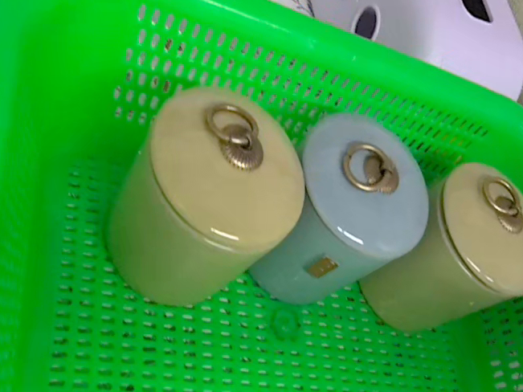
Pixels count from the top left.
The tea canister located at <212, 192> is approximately 74 mm in width.
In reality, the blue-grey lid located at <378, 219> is 76 mm wide.
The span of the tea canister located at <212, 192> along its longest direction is 106 mm.
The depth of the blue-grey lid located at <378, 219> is 268 mm.
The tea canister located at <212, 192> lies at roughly 230 mm from the camera.
